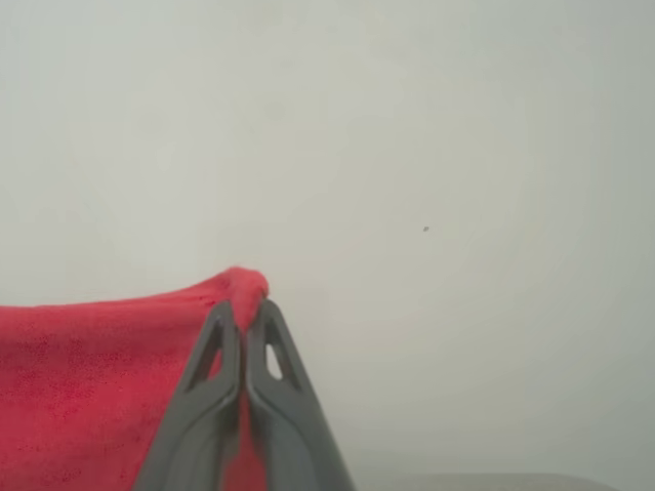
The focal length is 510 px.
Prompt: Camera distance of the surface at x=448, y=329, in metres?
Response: 0.523 m

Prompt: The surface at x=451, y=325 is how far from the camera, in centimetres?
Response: 52.2 cm

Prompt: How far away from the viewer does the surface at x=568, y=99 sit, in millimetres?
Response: 467 mm

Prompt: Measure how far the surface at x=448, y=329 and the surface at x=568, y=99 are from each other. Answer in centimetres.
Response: 23.5 cm

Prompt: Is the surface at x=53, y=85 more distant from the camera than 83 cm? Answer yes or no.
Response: no

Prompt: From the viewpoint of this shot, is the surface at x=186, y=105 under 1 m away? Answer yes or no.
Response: yes

